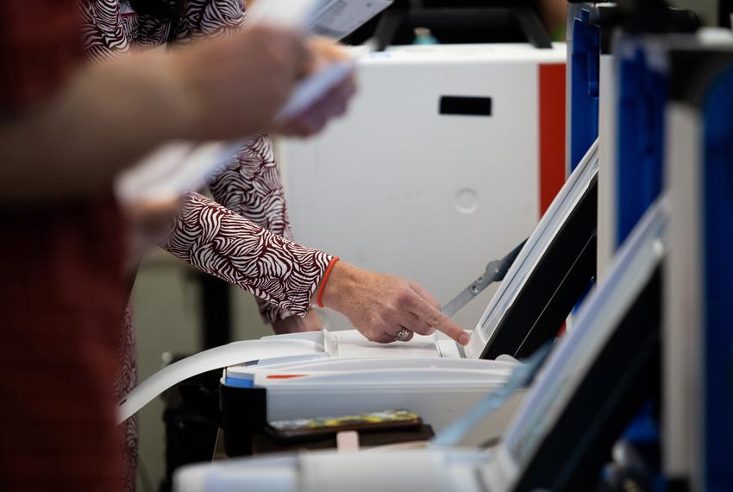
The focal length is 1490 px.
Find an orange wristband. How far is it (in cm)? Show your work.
Position in the image: (325, 280)
Edge pixels: (318, 306), (334, 256)
Size in pixels = sqrt((334 - 318)^2 + (306 - 256)^2) = 52 px
Real size: about 6.3 cm
Depth = focal length * real size / size in pixels = 1490 * 6.3 / 52 = 180.5 cm
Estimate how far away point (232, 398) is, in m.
1.489
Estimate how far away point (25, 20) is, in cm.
108.3
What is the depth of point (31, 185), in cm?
109.2
